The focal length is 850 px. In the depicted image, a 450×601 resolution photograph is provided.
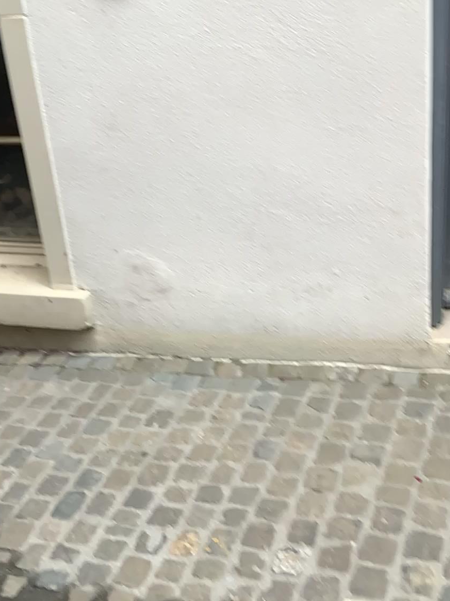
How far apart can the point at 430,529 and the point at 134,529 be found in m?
0.82

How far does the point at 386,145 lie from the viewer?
8.60 feet

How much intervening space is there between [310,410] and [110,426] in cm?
69

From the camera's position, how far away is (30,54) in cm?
287

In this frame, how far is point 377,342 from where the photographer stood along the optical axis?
2.94 metres

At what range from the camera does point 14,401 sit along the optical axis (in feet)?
10.4

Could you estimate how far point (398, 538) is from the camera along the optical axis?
230cm

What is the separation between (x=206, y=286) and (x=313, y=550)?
1.07 metres

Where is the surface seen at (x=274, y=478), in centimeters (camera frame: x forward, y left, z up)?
(259, -15, -53)

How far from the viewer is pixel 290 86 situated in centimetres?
264

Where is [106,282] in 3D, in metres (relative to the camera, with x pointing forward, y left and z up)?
(3.20, 0.45, 0.07)

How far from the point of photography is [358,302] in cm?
288

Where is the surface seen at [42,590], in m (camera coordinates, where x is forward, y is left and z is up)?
(2.31, 0.49, -0.78)

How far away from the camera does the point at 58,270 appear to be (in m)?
3.27

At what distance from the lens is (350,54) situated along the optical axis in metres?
2.53
